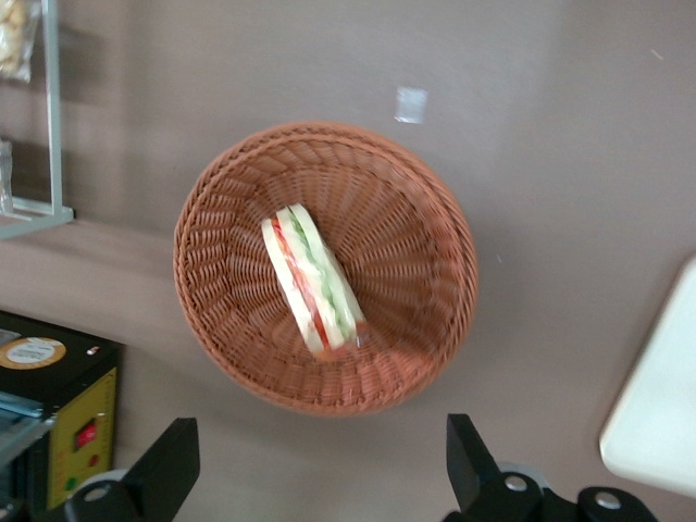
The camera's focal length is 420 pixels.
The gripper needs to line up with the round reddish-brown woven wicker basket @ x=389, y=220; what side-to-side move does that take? Centering the tool tip on the round reddish-brown woven wicker basket calls for a sideways translation of 5.2cm to the right.
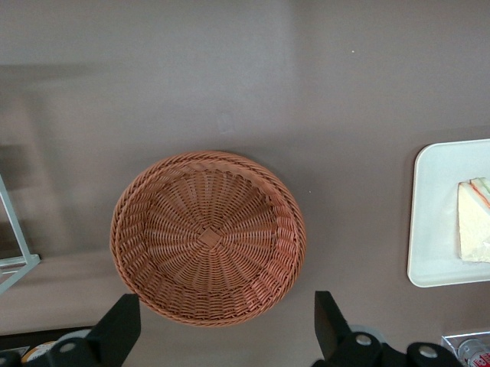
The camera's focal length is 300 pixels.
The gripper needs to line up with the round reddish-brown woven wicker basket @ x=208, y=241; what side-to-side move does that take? Centering the tool tip on the round reddish-brown woven wicker basket calls for a sideways translation of 5.1cm to the left.
